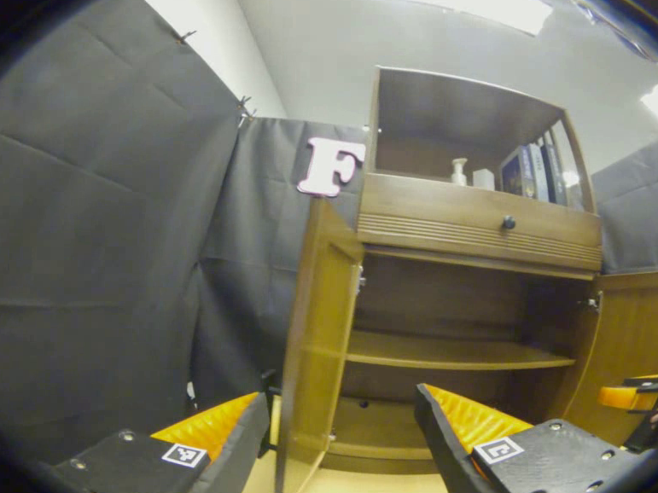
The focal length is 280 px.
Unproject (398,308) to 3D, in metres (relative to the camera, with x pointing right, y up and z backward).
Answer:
(0.221, -0.221, -0.822)

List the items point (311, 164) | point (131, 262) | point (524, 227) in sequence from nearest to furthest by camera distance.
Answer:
point (524, 227)
point (131, 262)
point (311, 164)

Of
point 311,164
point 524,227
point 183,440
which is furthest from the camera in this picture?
point 311,164

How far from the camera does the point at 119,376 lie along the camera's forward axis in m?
0.62

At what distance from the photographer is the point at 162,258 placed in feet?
2.97

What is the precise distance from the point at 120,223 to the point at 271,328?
26.79 inches

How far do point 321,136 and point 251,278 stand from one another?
2.786 feet

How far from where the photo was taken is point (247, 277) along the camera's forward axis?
976mm

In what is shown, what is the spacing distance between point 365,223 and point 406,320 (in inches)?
19.16

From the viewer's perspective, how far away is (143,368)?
733 mm

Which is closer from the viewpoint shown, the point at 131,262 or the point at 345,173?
the point at 131,262

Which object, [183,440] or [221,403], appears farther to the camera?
[221,403]

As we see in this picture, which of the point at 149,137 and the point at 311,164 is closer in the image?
the point at 149,137

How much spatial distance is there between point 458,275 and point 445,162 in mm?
429

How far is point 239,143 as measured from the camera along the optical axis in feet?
3.83

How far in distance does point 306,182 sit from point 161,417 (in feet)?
4.34

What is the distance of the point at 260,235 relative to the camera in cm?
102.1

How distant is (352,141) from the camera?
1.27 meters

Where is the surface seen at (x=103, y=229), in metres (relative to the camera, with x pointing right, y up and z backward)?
(-0.712, 0.073, -0.643)

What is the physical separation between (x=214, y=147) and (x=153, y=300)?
2.699 feet

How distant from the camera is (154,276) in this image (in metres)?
0.86

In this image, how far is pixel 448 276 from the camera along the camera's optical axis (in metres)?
0.82

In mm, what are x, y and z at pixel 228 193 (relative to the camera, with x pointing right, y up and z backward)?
(-428, 260, -1086)
